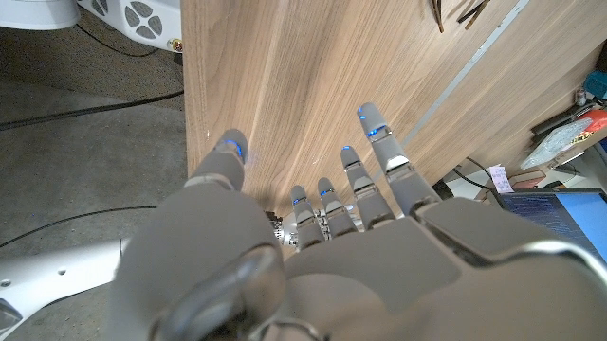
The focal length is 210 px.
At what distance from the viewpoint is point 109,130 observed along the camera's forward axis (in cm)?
100.6

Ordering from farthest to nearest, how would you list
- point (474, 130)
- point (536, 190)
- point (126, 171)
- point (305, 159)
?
point (126, 171)
point (536, 190)
point (474, 130)
point (305, 159)

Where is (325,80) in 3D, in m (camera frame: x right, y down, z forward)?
(0.035, -0.154, 0.349)

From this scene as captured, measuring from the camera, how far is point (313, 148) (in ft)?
1.51

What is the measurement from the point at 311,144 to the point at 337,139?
0.187ft

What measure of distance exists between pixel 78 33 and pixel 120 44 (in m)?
0.16

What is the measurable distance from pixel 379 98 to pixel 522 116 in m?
0.54

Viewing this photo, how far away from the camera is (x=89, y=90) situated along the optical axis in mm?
1068

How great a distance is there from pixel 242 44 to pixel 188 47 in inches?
2.71

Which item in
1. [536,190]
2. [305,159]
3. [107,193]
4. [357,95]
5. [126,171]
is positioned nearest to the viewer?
[357,95]

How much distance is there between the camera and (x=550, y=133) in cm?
68.4

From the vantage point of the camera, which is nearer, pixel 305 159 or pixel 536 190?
pixel 305 159

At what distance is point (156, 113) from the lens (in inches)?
45.91

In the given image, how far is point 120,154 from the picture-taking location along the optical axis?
95.5 centimetres

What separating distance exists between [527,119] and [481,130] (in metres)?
0.25

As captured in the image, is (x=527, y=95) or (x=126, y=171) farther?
(x=126, y=171)

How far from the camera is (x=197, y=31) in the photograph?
264mm

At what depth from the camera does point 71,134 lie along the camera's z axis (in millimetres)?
927

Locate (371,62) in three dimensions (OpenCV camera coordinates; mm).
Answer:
(109, -178, 342)

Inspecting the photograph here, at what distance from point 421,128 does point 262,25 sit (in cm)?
39.7

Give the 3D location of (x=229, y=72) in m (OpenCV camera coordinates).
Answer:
(-0.110, -0.146, 0.307)

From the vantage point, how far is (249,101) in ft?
1.14
